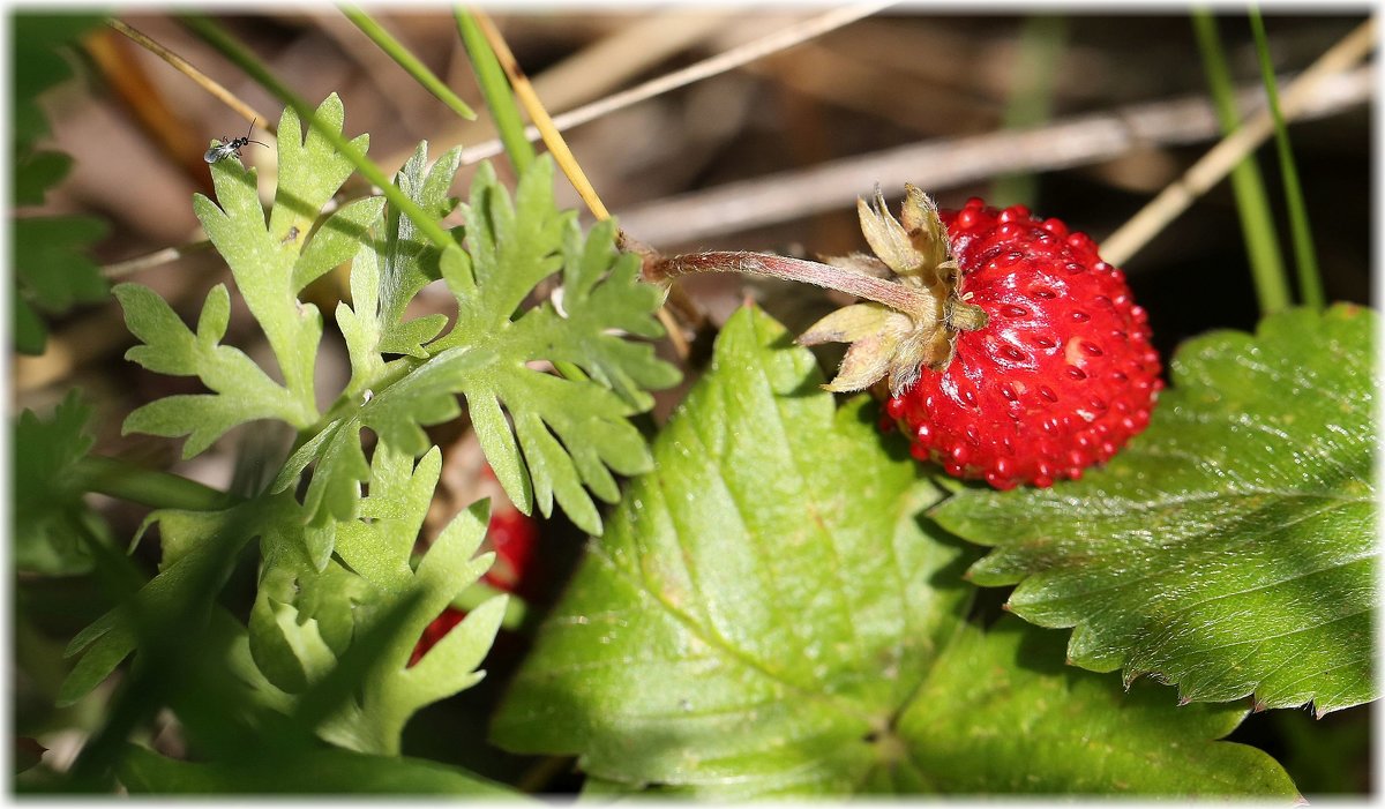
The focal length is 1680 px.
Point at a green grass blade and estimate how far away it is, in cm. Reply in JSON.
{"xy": [1242, 174], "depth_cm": 10.0}
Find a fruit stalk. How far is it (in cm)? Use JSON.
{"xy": [788, 274], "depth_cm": 7.1}
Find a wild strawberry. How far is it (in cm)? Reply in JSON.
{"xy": [981, 336], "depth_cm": 7.4}
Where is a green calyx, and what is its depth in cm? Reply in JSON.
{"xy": [889, 320], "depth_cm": 7.4}
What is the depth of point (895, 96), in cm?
13.0
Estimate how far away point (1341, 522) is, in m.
0.076
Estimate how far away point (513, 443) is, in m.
0.071
